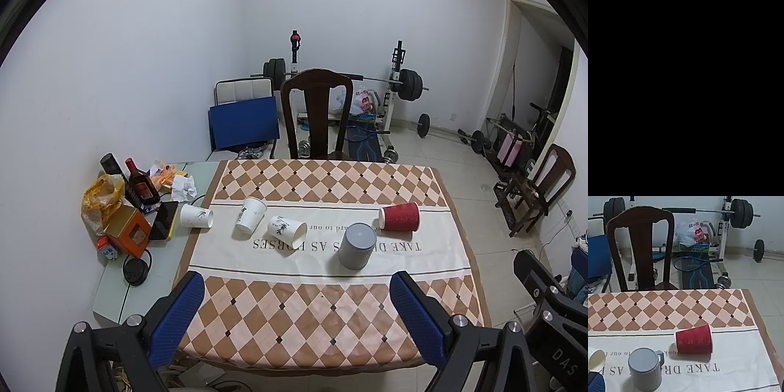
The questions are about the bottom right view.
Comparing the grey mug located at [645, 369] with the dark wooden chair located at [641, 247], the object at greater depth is the dark wooden chair.
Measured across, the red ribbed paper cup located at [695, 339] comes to 10.0 centimeters.
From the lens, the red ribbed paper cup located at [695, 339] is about 58.1 centimeters away.
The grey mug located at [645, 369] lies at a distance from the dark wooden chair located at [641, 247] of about 91.1 centimeters.
